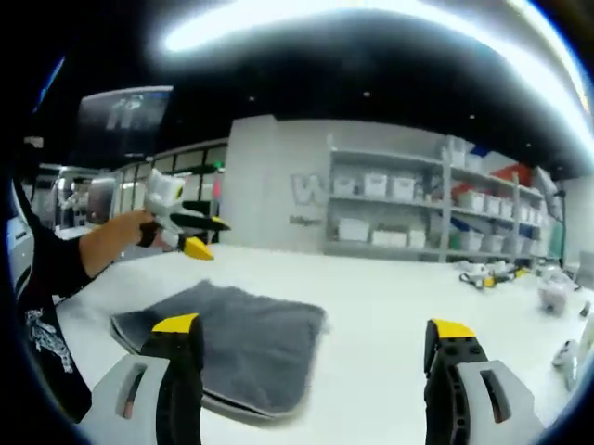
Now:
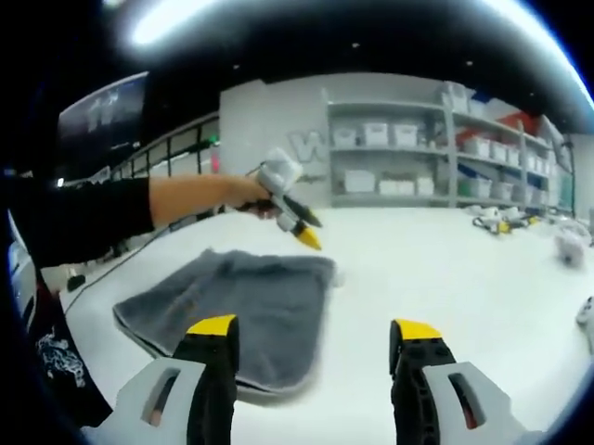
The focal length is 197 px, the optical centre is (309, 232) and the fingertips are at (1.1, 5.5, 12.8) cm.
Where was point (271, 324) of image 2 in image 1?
[264, 359]
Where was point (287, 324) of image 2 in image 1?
[279, 361]
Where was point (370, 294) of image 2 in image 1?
[356, 342]
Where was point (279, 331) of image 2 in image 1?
[272, 367]
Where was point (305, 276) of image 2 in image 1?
[297, 320]
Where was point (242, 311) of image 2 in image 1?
[236, 345]
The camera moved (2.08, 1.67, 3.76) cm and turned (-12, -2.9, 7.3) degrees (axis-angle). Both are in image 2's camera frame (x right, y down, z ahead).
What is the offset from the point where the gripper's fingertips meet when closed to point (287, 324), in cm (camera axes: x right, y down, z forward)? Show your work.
Same point in image 1: (279, 361)
Lens distortion: large, but it mostly cancels out here
Without the rotation = (279, 361) rotated by (12, 2.9, -7.3) degrees = (304, 310)
Shift in x = 304 - 287 = 17 px
Pixels from centre = 304 - 309 = -5 px
Depth = (focal length * move right - pixels from centre * move ahead) / shift = (197 * 2.08 - (-5) * 3.76) / 17 = (409.76 - (-18.8)) / 17 = 428.56 / 17 = 25.2 cm
Right of the camera ≈ -3.1 cm
Down from the camera ≈ 12.8 cm
Offset = (right, down, depth) - fingertips = (-3.1, 12.8, 25.2) - (1.1, 5.5, 12.8) = (-4.2, 7.3, 12.4) cm
Between the fingers? no
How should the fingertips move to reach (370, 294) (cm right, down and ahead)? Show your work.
Same point in image 1: (356, 342)
Lens distortion: too large to triangulate
Estimated depth ≈ 30.9 cm
Right of the camera ≈ 10.3 cm
Down from the camera ≈ 10.5 cm
Offset = (right, down, depth) - fingertips = (10.3, 10.5, 30.9) - (1.1, 5.5, 12.8) = (9.2, 5.0, 18.1) cm
Between the fingers? no
